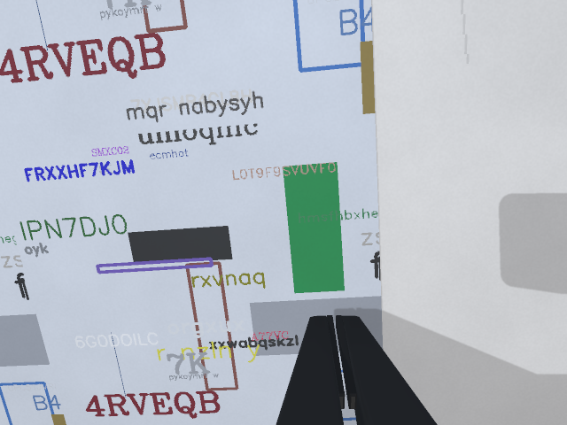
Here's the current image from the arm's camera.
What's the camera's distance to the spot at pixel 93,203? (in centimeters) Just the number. 13.9
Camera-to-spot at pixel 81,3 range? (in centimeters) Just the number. 12.3
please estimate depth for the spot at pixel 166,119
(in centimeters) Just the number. 13.0
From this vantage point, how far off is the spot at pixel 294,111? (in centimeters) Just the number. 12.7
